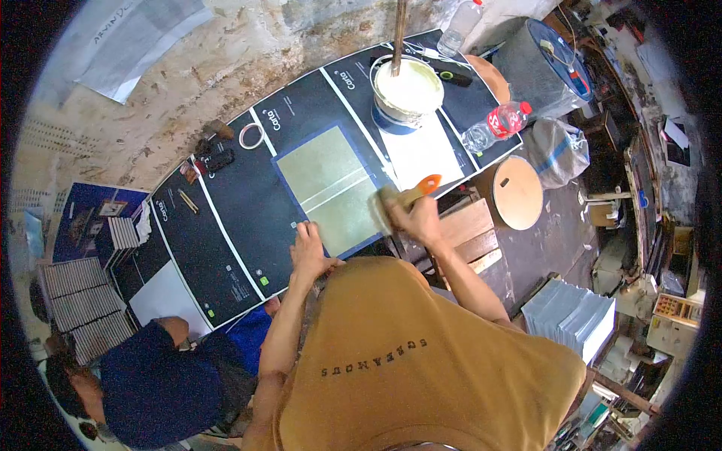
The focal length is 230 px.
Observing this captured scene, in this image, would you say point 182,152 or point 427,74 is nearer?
point 427,74

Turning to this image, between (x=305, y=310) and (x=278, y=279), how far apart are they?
307 millimetres

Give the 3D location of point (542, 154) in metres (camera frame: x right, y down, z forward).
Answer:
(1.166, -0.452, 1.087)

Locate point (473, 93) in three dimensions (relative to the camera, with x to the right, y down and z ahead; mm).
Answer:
(439, -511, 709)

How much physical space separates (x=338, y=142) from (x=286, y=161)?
0.148 meters

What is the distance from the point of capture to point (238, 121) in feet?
2.283

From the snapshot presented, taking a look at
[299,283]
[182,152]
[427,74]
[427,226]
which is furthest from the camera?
[182,152]

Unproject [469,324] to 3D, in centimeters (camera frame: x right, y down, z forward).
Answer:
(14.6, 13.4, 26.4)

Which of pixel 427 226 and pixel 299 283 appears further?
pixel 299 283

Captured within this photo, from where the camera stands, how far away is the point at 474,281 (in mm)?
393

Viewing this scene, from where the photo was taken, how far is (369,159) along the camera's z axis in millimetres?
704

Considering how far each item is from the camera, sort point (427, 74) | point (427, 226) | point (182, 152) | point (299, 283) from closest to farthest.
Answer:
point (427, 226) → point (299, 283) → point (427, 74) → point (182, 152)

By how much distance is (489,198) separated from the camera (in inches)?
39.44

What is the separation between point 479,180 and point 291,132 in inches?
33.40

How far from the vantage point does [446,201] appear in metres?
0.898

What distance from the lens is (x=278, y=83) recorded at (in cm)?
68.8

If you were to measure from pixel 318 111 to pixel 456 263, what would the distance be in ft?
2.078

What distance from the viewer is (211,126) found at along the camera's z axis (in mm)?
656

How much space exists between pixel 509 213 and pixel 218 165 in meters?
1.316

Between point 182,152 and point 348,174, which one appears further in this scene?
point 182,152

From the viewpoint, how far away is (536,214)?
3.306 ft

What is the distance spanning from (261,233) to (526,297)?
238.8cm

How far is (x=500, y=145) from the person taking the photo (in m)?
0.725
